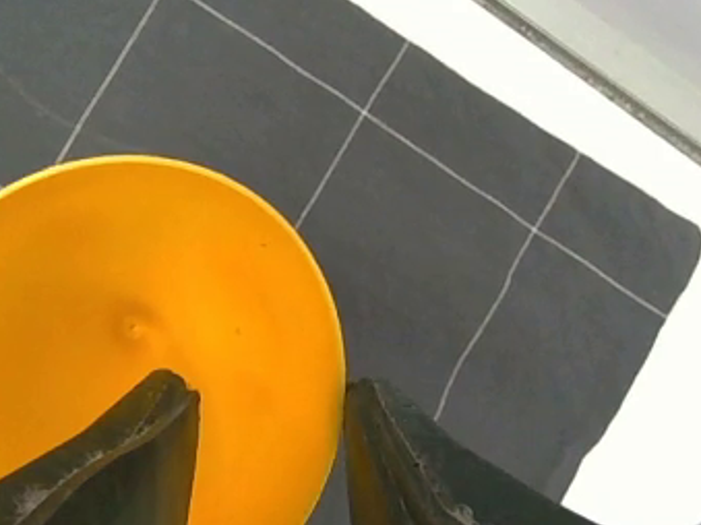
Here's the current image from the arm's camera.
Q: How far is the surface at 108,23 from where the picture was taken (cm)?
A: 28.9
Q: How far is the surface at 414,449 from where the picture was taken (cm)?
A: 10.1
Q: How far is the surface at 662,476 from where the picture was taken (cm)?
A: 36.6
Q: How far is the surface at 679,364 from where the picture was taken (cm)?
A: 36.6
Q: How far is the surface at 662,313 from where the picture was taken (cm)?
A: 36.1
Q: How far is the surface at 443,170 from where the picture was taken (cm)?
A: 32.9
